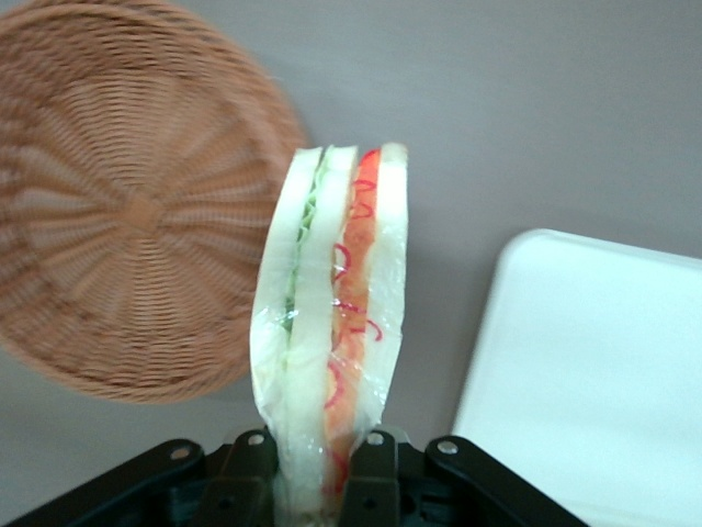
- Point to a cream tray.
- (592, 374)
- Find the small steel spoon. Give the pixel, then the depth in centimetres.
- I don't see a small steel spoon.
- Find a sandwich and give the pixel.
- (332, 318)
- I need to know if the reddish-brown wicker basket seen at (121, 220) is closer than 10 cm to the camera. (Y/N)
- N
